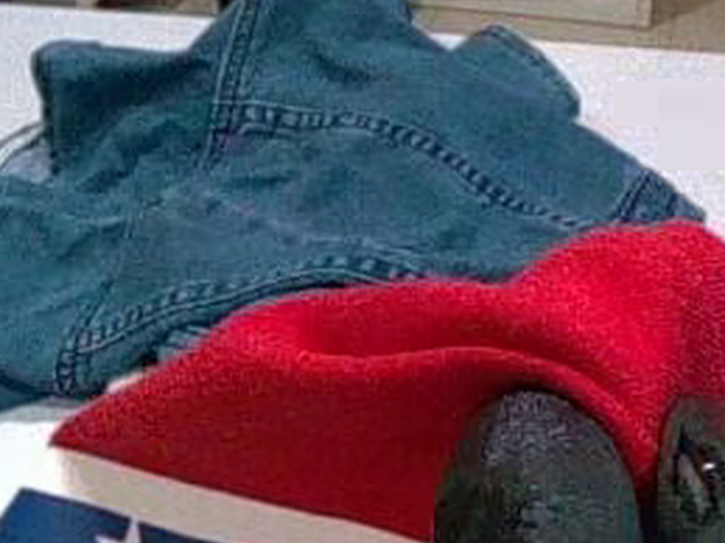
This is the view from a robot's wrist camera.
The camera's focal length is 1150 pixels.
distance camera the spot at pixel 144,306 about 41.9 centimeters
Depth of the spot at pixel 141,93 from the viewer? about 53.4 centimeters
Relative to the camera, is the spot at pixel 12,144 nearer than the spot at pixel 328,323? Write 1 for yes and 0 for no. 0
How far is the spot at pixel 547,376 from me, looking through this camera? about 8.9 centimeters
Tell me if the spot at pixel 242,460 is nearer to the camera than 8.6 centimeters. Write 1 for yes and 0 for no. 0
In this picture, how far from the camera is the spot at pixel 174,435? about 15.3 centimeters
